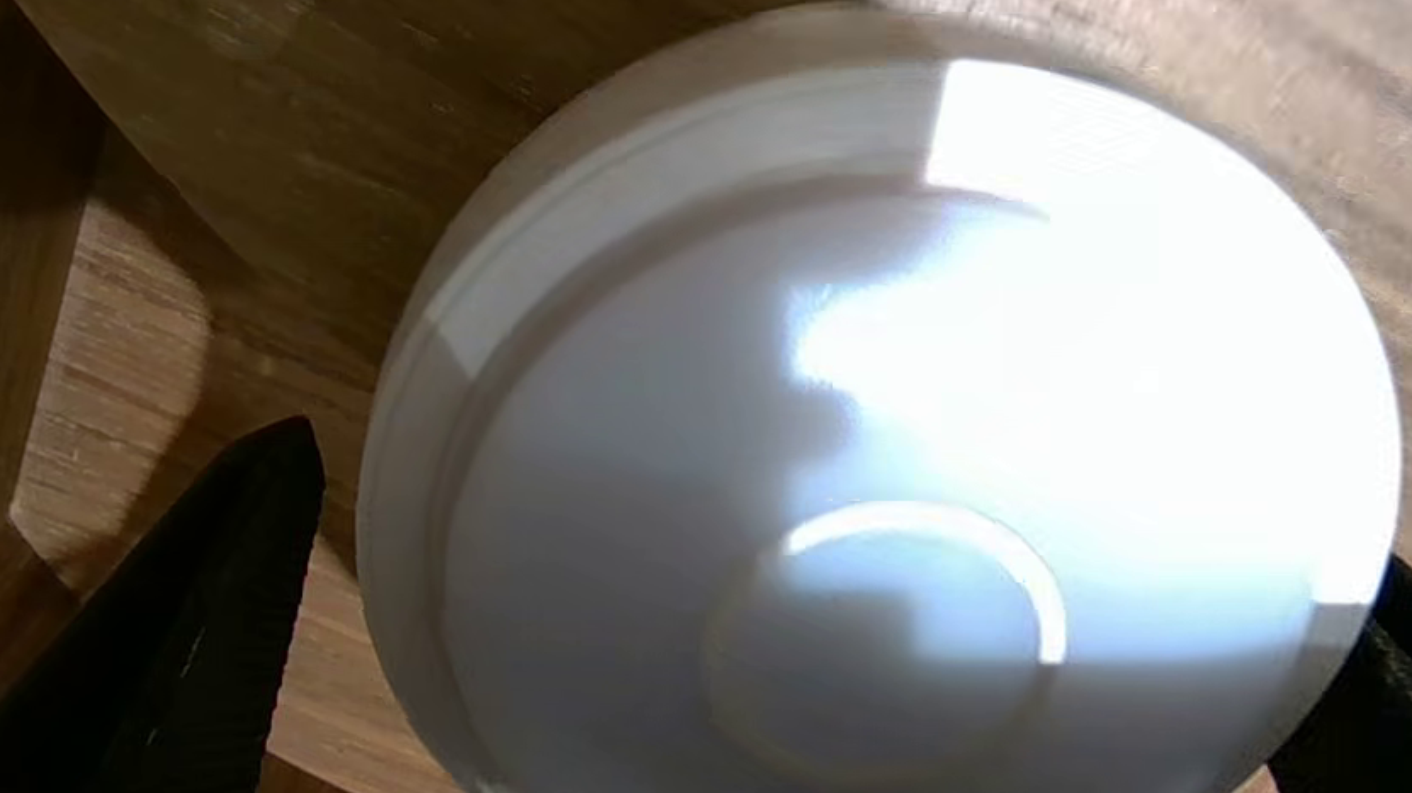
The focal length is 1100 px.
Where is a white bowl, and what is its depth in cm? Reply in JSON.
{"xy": [882, 479], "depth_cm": 6.7}
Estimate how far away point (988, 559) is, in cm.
6.9
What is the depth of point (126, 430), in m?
0.263
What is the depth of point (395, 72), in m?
0.119
